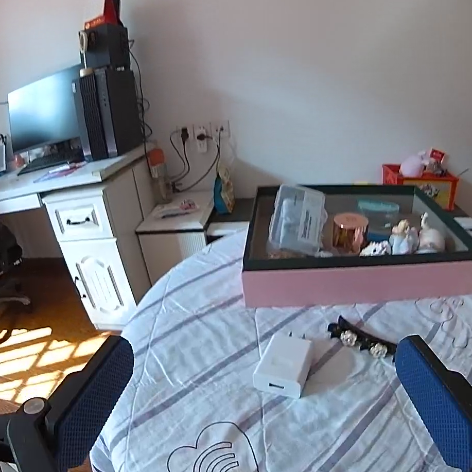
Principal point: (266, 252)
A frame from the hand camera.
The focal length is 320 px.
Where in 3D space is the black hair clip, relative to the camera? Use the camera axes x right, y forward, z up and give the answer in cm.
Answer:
7.7, 28.2, -7.9
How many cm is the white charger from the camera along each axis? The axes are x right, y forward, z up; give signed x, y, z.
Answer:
1.5, 23.2, -9.8
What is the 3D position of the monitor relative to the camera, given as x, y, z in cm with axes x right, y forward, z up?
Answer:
-109.4, 118.2, 68.5
